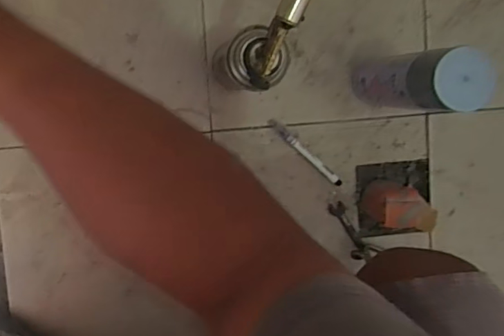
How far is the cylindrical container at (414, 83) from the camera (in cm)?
56.4
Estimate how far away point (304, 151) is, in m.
0.665
